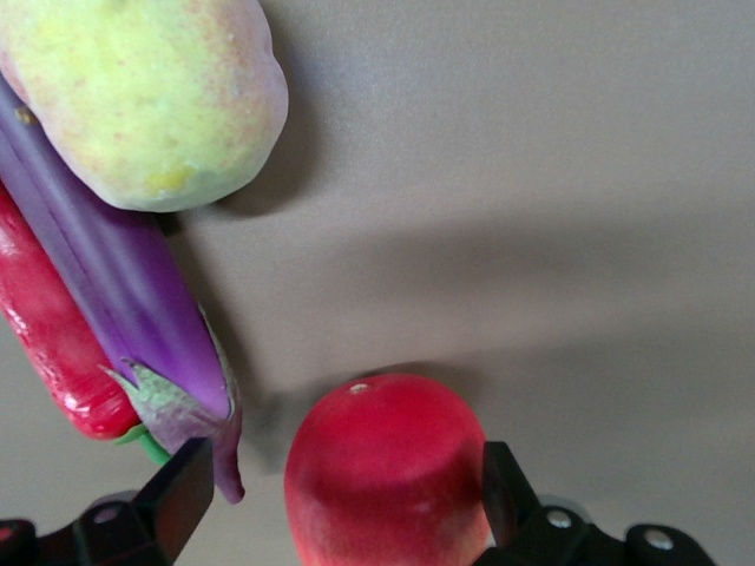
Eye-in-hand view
[request] Should the hand be moved left or right to match up with the red pomegranate-looking fruit?
[reply] Right
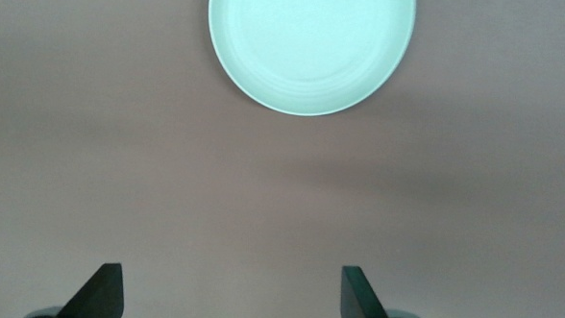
[request] Should the hand be moved left or right to match up with the mint green plate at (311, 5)?
[reply] Right
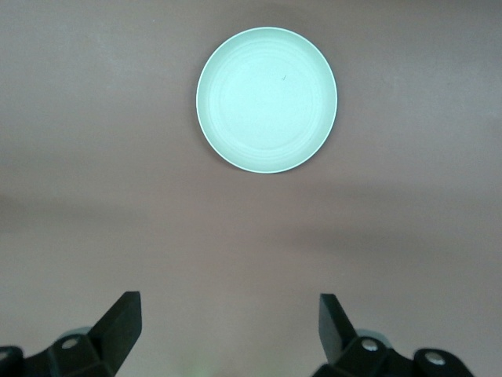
[request] Should the hand be moved left or right to match up with the mint green plate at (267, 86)?
[reply] Right
